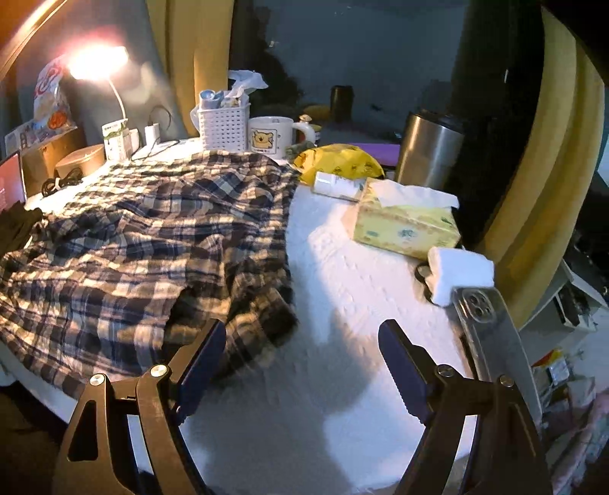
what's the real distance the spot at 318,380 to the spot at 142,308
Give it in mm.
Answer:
142
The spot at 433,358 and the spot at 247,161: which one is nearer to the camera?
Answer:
spot at 433,358
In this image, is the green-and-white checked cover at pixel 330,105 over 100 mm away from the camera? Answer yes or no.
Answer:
can't see any green-and-white checked cover
